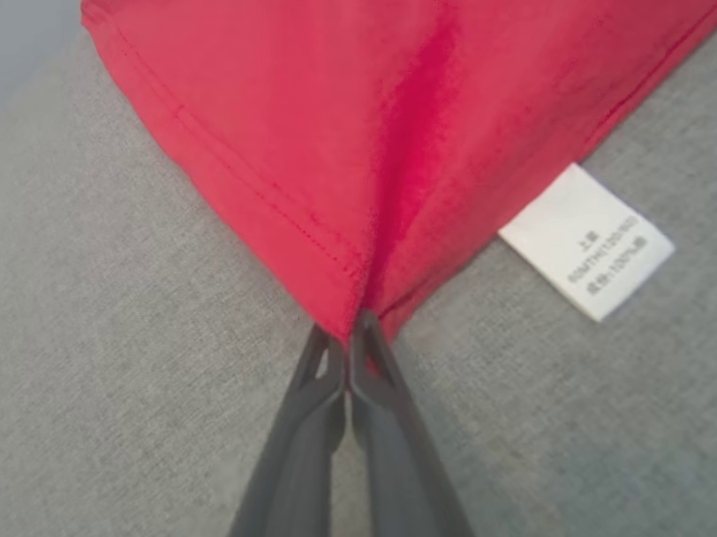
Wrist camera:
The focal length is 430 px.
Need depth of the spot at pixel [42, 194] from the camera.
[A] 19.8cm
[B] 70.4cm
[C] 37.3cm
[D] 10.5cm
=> [A] 19.8cm
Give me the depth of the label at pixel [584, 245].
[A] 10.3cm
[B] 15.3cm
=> [A] 10.3cm
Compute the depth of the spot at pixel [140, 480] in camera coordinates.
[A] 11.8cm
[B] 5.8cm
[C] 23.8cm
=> [A] 11.8cm
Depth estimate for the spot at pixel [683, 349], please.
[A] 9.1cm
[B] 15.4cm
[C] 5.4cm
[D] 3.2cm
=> [A] 9.1cm
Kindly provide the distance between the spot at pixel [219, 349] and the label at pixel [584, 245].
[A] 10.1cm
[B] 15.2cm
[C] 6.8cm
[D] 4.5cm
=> [A] 10.1cm
